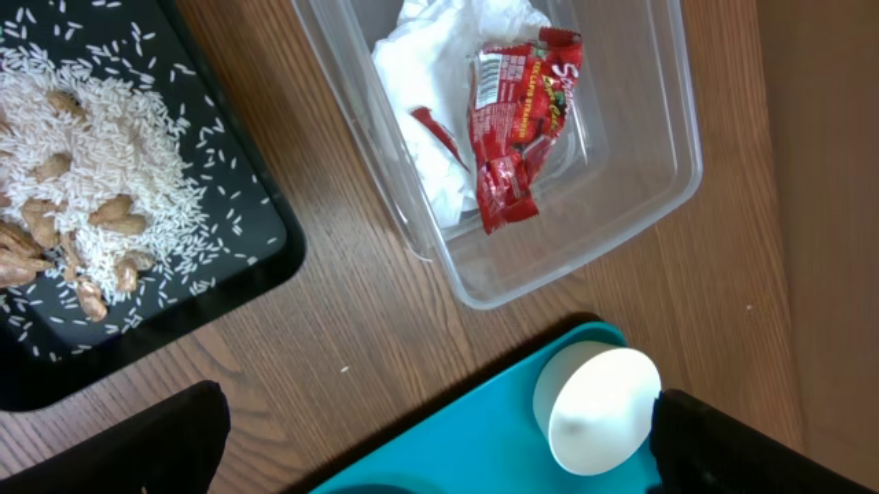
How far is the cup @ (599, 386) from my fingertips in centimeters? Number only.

32.6

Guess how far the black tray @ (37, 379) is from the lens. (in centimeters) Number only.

26.6

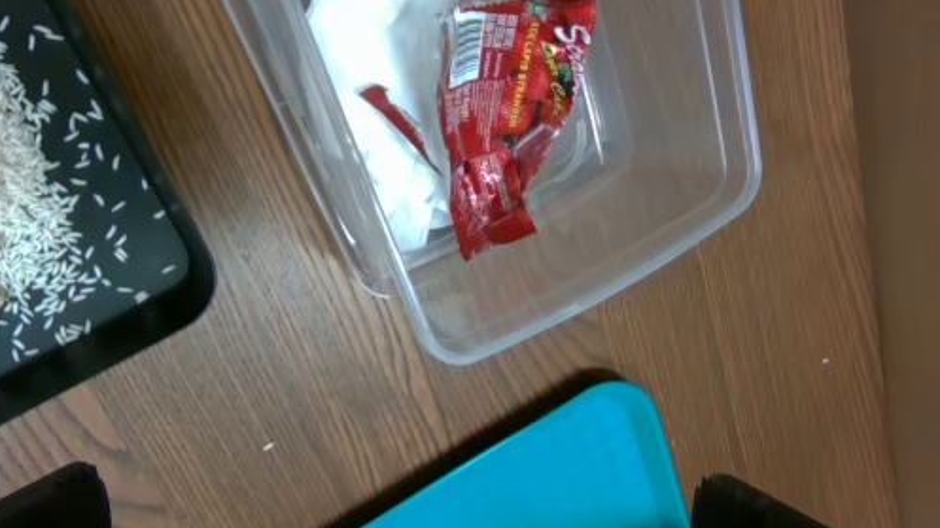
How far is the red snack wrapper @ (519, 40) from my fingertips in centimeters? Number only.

22.7

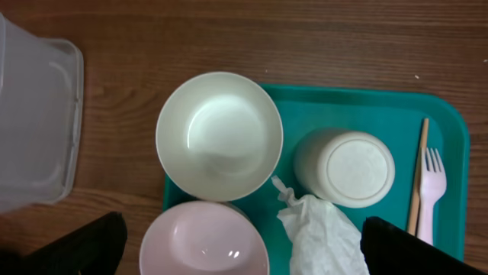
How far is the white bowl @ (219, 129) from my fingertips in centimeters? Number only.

18.6

